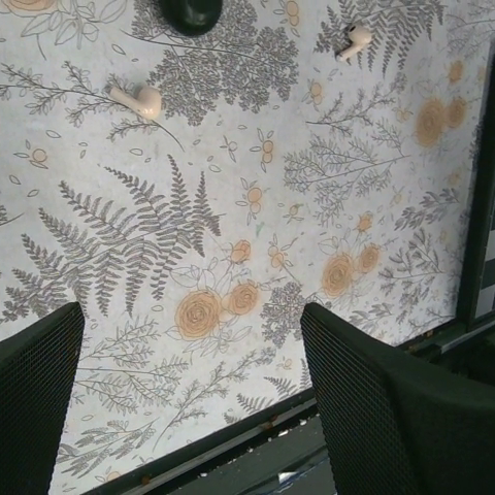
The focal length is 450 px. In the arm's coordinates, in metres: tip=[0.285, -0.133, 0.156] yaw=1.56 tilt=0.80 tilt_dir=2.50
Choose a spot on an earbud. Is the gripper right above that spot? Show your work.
Earbud: pixel (358, 33)
Spot straight below the gripper: (74, 231)
Offset right in the image ≈ 0.221 m
Offset up in the image ≈ 0.132 m
Image right, in the arm's axes = (cos(yaw), sin(yaw)) = (cos(1.56), sin(1.56)) = (0.011, 1.000)
Image up, in the arm's axes = (-sin(yaw), cos(yaw)) = (-1.000, 0.011)
Move = offset right * image right + offset up * image up = 0.221 * (0.011, 1.000) + 0.132 * (-1.000, 0.011) = (-0.130, 0.222) m
New position = tip + move = (0.285, -0.133) + (-0.130, 0.222) = (0.155, 0.089) m
Distance to move = sqrt((-0.130)^2 + 0.222^2) = 0.257 m
Lined up (within 0.02 m)? 0.257 >= 0.02, so no
